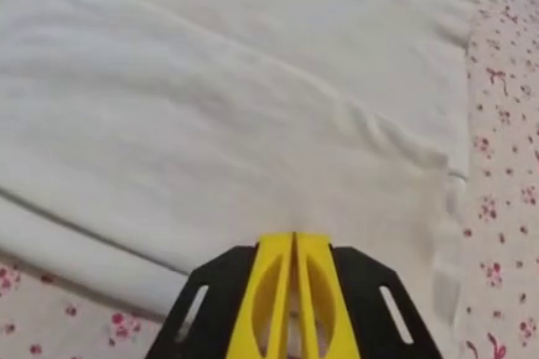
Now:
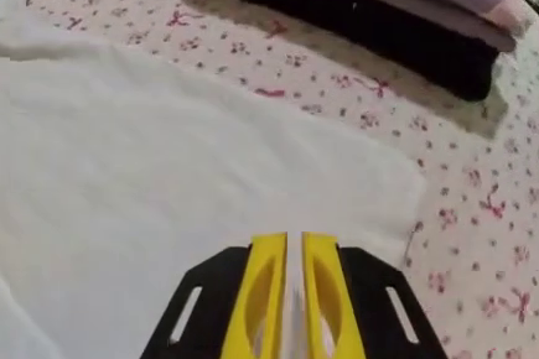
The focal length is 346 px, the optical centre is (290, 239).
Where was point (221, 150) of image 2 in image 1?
out of view
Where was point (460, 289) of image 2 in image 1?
[508, 52]
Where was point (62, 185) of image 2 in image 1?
out of view
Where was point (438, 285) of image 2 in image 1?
[494, 46]
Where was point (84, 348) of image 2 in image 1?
[268, 49]
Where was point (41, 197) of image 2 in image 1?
out of view
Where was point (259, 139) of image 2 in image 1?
out of view
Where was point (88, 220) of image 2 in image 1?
out of view
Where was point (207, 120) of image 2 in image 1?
out of view
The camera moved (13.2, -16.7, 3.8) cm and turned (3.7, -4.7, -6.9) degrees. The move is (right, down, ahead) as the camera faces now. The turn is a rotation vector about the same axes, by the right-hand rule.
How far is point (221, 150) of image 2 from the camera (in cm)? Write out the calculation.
In image 1: out of view, so can't triangulate
Depth by eye ≈ 22.7 cm
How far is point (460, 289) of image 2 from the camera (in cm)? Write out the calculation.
In image 1: (508, 52)
Lens distortion: too large to triangulate
Depth by eye ≈ 21.7 cm
